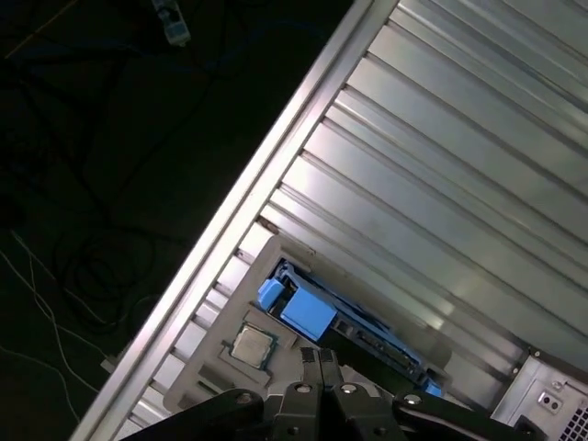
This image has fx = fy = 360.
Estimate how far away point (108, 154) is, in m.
1.180
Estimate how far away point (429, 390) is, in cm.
20.5
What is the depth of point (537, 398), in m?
0.341
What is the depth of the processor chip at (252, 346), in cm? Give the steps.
Real size ≈ 3.6 cm
Endpoints: (235, 338), (269, 355)
Size in pixels = √((269 - 235)² + (355 - 338)²) = 38 px
Depth = focal length · real size / size in pixels = 360 · 3.6 / 38 = 34.1 cm
